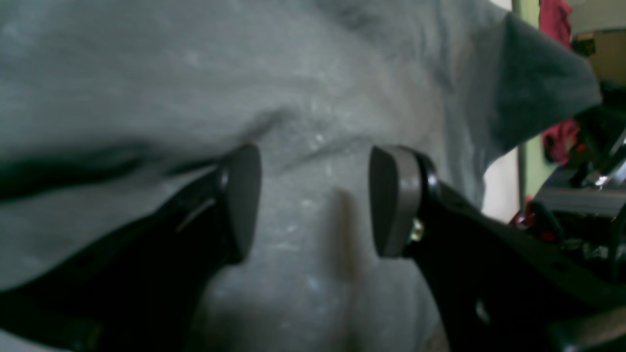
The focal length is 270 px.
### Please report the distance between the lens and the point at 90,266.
I'd say 5.1 cm.

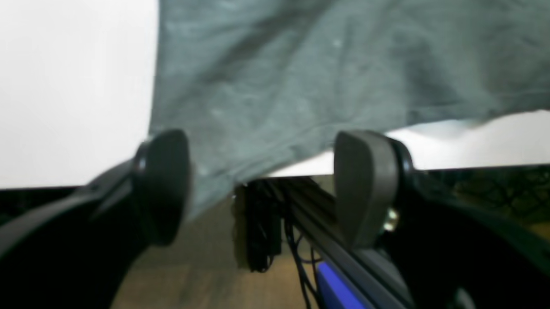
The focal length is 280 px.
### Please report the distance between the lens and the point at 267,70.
I'd say 14.9 cm.

